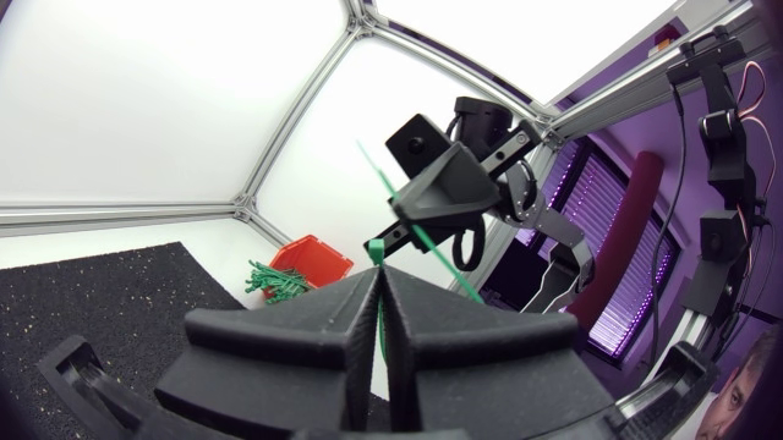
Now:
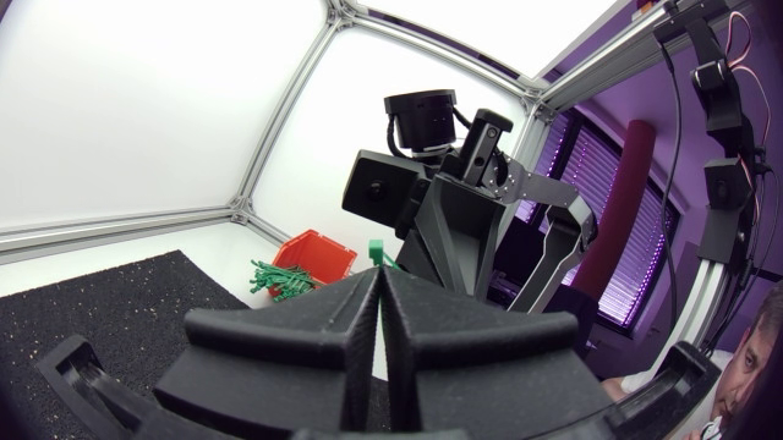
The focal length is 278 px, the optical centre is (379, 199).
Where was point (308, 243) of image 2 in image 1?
[307, 248]
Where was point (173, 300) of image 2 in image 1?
[169, 290]
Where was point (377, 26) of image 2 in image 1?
[396, 38]
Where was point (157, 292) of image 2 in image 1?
[154, 282]
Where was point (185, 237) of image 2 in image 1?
[186, 229]
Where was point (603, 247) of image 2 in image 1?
[601, 276]
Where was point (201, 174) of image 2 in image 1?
[208, 168]
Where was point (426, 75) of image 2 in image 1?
[441, 92]
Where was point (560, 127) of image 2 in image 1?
[570, 153]
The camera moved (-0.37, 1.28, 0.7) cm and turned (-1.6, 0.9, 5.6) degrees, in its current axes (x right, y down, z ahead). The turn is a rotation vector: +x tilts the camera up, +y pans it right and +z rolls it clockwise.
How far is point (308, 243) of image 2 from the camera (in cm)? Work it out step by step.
Same point in image 1: (307, 248)
Lens distortion: small
With the camera's turn undone = (307, 248) rotated by (1.6, -0.9, -5.6) degrees = (307, 247)
Parallax in y = 247 − 243 = 4 px, too small to triangulate
Depth by eye ≈ 69.6 cm
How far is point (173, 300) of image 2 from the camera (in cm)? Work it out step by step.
Same point in image 1: (169, 290)
Lens distortion: too large to triangulate
Depth by eye ≈ 33.2 cm
